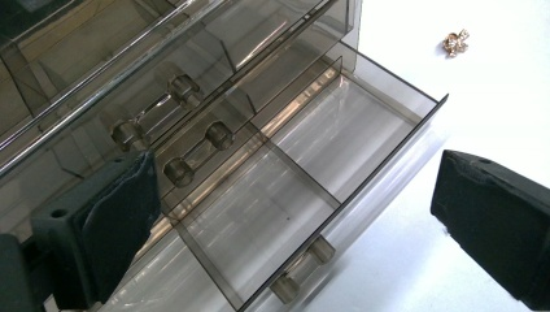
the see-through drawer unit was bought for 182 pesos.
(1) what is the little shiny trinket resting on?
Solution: the white surface
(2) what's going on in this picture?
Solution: a gripper with two dark fingers is over a smoky see-through plastic drawer unit with a drawer pulled open, and a tiny gold trinket lies on the white surface nearby.
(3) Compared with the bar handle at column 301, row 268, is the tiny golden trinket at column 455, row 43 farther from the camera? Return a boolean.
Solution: True
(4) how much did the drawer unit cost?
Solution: 182 pesos
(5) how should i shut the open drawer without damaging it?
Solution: push its front gently and evenly, since the clear plastic could crack if forced.
